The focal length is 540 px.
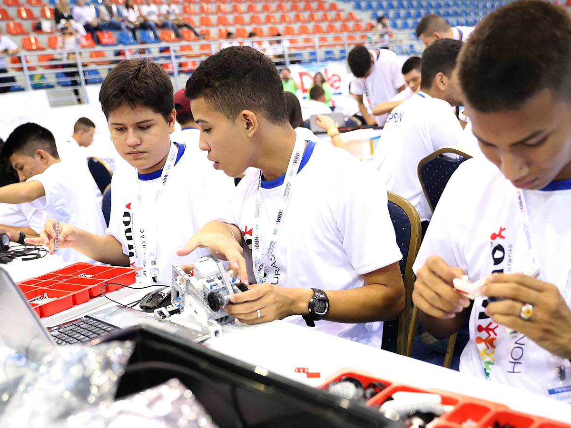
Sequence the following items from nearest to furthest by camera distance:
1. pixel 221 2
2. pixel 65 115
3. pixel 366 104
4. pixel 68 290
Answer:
pixel 68 290, pixel 65 115, pixel 366 104, pixel 221 2

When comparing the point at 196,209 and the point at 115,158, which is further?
the point at 115,158

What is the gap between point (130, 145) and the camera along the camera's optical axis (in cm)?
216

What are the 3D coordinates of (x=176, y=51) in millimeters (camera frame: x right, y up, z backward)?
(-2361, 3539, -11649)

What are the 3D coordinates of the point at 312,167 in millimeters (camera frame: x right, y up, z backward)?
(90, 155, -1778)

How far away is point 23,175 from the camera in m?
3.40

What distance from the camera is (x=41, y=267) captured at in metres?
2.43

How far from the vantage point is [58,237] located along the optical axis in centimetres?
211

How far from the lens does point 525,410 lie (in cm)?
95

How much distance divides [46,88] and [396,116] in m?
8.07

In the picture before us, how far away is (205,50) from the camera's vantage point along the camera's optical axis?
441 inches

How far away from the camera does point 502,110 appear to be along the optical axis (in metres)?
1.06

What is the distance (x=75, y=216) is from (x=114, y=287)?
159cm

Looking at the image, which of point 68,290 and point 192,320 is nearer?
point 192,320

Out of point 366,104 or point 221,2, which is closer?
point 366,104

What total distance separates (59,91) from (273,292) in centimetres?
926

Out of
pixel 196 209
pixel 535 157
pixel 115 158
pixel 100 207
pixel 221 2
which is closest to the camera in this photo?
pixel 535 157

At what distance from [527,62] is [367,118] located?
657cm

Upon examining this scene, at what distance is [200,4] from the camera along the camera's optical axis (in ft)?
45.5

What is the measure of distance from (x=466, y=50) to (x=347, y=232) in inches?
28.1

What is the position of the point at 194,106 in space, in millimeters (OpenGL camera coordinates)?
(-306, 364, -1812)

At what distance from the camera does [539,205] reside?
4.12ft

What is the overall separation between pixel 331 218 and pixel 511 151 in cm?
73
